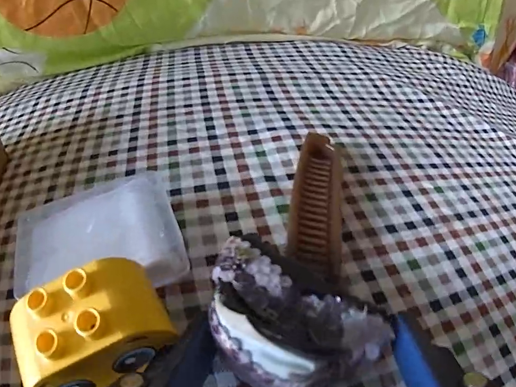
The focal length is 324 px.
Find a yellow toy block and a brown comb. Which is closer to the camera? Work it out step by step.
Yellow toy block: pixel (86, 327), depth ≈ 7.6 cm
Brown comb: pixel (319, 200), depth ≈ 15.7 cm
Comparison: 7.6 < 15.7
Closer: yellow toy block
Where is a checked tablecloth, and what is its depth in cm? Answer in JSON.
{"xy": [420, 147], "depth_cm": 23.6}
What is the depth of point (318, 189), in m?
0.161
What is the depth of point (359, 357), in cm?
9.3
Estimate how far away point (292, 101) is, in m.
0.250
